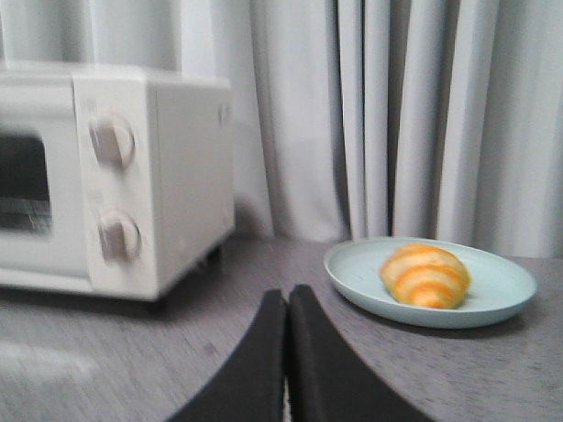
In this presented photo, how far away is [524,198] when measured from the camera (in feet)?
1.97

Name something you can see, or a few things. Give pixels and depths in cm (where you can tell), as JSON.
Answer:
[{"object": "bread", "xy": [425, 275], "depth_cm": 41.1}, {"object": "plate", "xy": [506, 301]}]

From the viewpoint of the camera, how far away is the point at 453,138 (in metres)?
0.58

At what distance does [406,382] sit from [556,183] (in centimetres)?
40.9

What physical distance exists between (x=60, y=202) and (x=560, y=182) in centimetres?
58.7

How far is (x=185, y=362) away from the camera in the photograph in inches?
13.51

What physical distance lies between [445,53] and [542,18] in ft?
0.39

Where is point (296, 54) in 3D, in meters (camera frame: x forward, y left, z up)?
(0.614, -0.021, 0.216)

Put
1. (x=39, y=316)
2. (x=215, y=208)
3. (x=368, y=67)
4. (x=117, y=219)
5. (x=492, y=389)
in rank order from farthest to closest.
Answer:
1. (x=368, y=67)
2. (x=215, y=208)
3. (x=39, y=316)
4. (x=117, y=219)
5. (x=492, y=389)

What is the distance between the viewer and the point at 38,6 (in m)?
0.66

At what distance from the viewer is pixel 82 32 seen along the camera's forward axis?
26.97 inches

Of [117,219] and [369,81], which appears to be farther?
[369,81]

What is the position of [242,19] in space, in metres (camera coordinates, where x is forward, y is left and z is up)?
(0.619, 0.054, 0.265)

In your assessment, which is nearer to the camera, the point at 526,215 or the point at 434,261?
the point at 434,261

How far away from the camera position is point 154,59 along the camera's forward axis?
0.66m

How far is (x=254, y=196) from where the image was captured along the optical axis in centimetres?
65.3

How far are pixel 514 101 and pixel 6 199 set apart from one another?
1.943 feet

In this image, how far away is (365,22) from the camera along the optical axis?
57.0 centimetres
